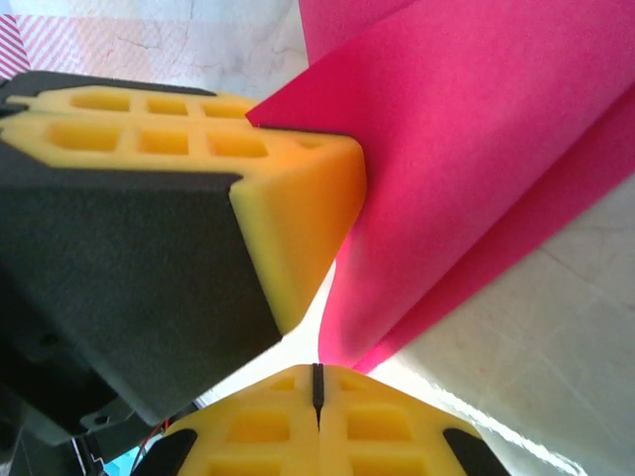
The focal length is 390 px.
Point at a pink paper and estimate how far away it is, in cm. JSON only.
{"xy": [461, 96], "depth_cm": 6.2}
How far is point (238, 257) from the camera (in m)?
0.061
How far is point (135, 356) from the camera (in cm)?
6.6
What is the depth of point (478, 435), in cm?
6.1
